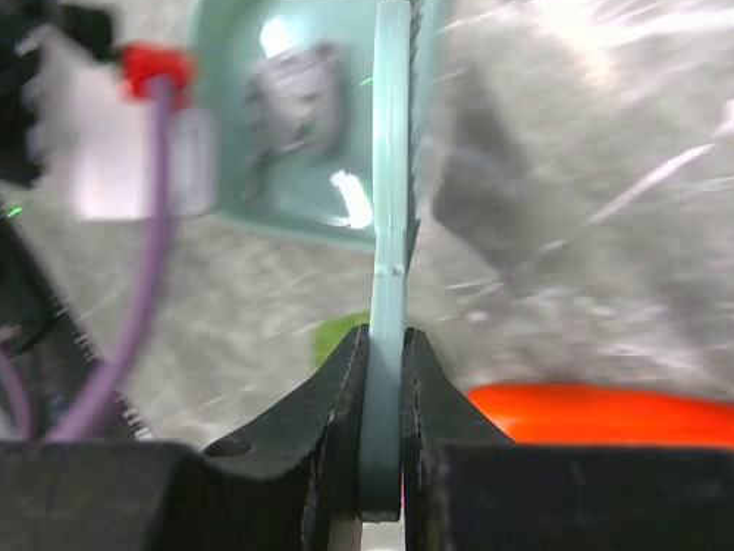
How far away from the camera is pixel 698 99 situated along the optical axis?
0.822 feet

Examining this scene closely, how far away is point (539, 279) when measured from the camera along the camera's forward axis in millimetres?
294

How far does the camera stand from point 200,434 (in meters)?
0.408

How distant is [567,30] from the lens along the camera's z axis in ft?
0.879

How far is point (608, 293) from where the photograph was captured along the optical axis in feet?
0.925

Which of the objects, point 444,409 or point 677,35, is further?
point 677,35

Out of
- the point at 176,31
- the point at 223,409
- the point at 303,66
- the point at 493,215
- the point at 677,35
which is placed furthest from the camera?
the point at 223,409

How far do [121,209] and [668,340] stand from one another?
0.249 m

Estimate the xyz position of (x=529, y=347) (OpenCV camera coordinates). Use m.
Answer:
(0.087, 0.038, 0.303)

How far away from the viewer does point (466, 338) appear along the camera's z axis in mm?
317

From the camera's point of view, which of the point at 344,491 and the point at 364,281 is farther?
the point at 364,281

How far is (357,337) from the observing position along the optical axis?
5.15 inches

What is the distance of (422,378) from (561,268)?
20.7 centimetres

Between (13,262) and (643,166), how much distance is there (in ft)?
1.425

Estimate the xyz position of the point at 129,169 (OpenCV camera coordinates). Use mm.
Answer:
(-80, -36, 202)

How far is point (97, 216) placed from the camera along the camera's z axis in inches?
7.99

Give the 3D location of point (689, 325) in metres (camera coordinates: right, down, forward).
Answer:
(0.156, 0.024, 0.269)

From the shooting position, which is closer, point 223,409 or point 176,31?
point 176,31

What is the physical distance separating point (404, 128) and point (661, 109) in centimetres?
17.6

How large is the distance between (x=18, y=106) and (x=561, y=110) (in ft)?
0.766

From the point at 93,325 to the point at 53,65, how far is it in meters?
0.261

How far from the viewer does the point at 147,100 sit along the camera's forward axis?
0.192m

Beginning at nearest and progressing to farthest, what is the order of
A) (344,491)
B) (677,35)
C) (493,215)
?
(344,491)
(677,35)
(493,215)
